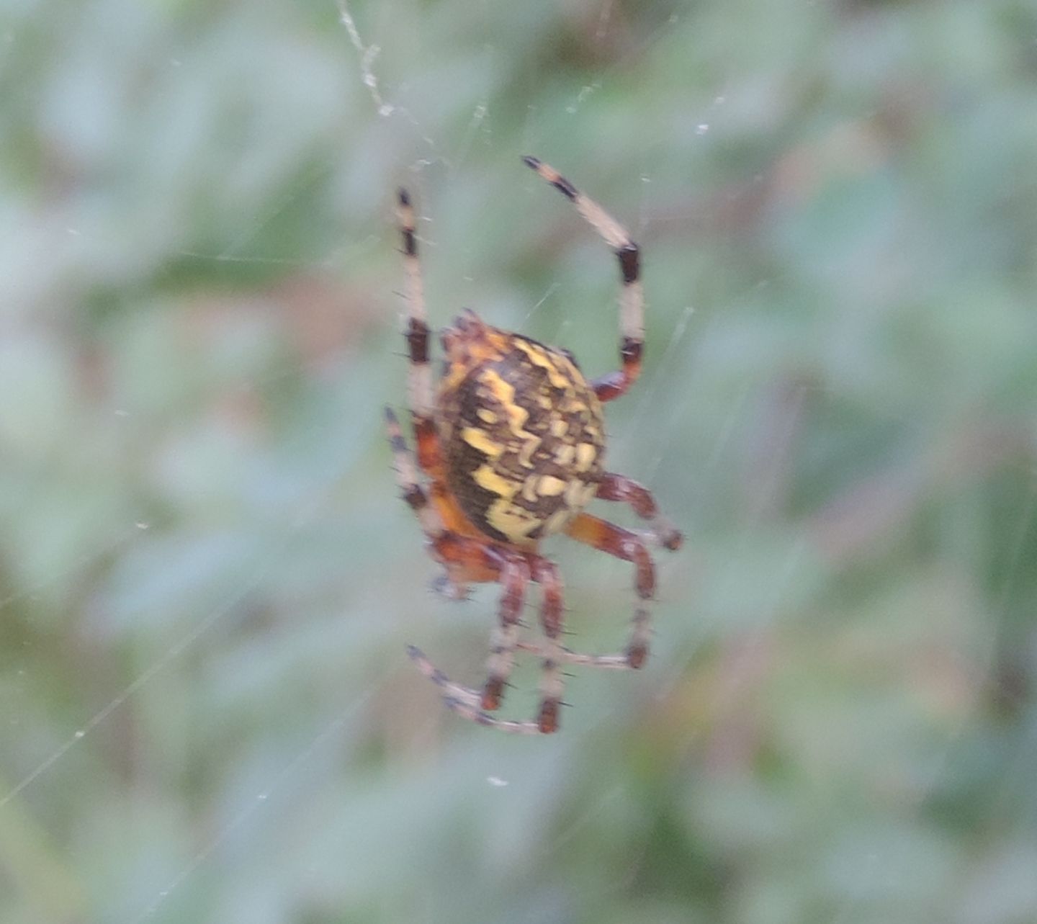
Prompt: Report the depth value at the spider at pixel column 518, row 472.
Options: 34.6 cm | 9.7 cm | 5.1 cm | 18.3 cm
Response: 9.7 cm

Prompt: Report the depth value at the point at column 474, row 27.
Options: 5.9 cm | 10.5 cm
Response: 10.5 cm

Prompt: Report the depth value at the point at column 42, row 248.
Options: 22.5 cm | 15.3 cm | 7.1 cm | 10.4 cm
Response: 10.4 cm

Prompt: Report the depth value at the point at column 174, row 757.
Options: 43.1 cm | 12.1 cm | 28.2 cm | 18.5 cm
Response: 12.1 cm

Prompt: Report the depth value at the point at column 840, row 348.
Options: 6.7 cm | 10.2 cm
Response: 10.2 cm

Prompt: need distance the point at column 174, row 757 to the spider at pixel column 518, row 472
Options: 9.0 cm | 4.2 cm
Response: 4.2 cm

